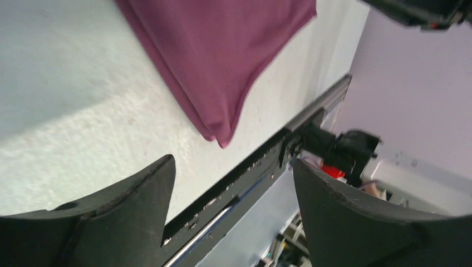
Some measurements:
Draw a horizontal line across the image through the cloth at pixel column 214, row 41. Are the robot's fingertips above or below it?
below
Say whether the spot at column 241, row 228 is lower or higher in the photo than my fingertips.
lower
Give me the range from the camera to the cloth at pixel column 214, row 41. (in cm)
21 centimetres
